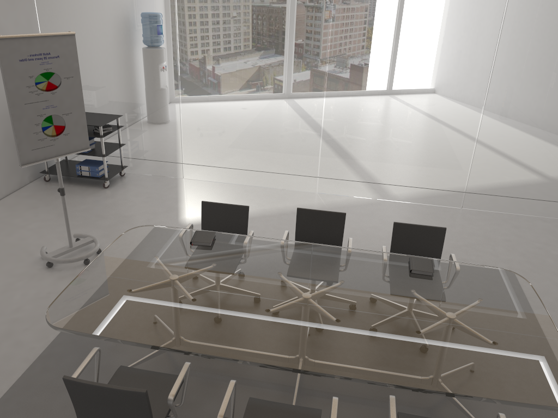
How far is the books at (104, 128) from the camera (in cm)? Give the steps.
Endpoints: (93, 130), (111, 127)
True span ≈ 24.1 cm
Apparent span = √((111 - 93)² + (130 - 127)²) = 18 px
Focal length ≈ 480 px
Distance from the camera = focal length × true span / apparent span = 480 × 24.1 / 18 = 642.7 cm
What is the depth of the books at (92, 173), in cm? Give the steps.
Endpoints: (77, 174), (104, 173)
True span ≈ 36.6 cm
Apparent span = √((104 - 77)² + (174 - 173)²) = 27 px
Distance from the camera = focal length × true span / apparent span = 480 × 36.6 / 27 = 650.7 cm
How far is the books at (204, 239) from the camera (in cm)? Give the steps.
Endpoints: (192, 237), (215, 239)
True span ≈ 17.8 cm
Apparent span = √((215 - 192)² + (239 - 237)²) = 23 px
Distance from the camera = focal length × true span / apparent span = 480 × 17.8 / 23 = 371.5 cm
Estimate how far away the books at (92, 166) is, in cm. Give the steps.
Endpoints: (76, 164), (104, 166)
True span ≈ 37.1 cm
Apparent span = √((104 - 76)² + (166 - 164)²) = 28 px
Distance from the camera = focal length × true span / apparent span = 480 × 37.1 / 28 = 636.0 cm
